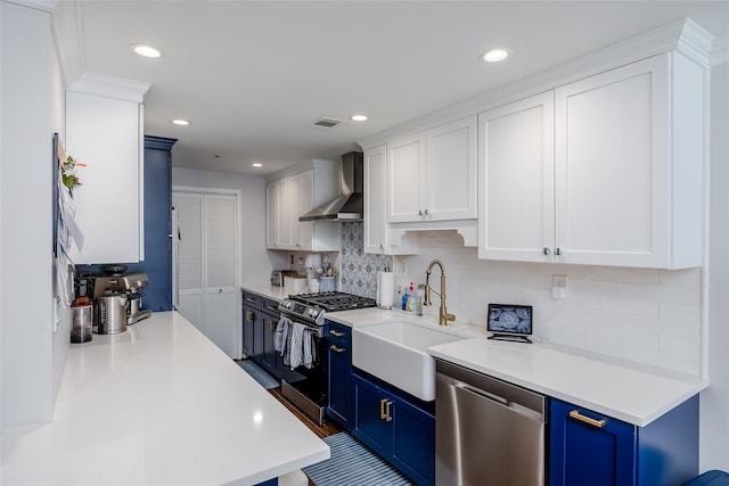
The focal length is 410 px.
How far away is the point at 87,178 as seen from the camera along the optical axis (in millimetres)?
2076

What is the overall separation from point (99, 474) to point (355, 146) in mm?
3083

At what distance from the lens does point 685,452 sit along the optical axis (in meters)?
1.69

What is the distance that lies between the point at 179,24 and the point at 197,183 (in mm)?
3494

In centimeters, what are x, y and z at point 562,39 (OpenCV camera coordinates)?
(83, -86, 171)

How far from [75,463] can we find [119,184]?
147 centimetres

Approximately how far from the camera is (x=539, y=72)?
80.0 inches

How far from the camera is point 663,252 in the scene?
5.34 feet

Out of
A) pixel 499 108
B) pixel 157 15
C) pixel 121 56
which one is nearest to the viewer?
pixel 157 15

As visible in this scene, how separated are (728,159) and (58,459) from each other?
264 cm

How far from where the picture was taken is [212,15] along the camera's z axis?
1526 mm

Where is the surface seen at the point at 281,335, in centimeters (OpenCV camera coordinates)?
(-75, 83, 369)

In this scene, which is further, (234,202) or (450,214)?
(234,202)

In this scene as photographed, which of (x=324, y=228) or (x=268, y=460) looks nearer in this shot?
(x=268, y=460)

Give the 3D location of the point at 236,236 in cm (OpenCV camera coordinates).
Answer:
(-160, -9, 511)

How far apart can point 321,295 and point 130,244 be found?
7.05ft

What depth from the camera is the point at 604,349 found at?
2096 mm

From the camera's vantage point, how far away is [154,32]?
1.66m

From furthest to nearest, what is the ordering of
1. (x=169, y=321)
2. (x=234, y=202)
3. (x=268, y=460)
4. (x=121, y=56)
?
(x=234, y=202)
(x=169, y=321)
(x=121, y=56)
(x=268, y=460)

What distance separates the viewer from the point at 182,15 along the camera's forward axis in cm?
153

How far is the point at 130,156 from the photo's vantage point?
85.7 inches

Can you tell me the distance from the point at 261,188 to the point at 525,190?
389 cm

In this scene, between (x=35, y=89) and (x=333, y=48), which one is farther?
(x=333, y=48)
